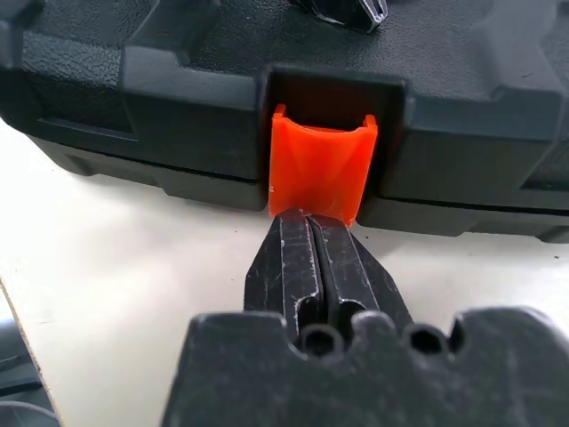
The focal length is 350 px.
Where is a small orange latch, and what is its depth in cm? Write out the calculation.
Location: (318, 164)
Endpoints: (270, 159), (367, 171)
Apparent size = √((367 - 270)² + (171 - 159)²) = 98 px
Actual size ≈ 2.6 cm
Distance = focal length · actual size / apparent size = 350 · 2.6 / 98 = 9.3 cm
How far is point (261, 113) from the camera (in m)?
0.087
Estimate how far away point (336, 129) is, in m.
0.096
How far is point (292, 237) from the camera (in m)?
0.078
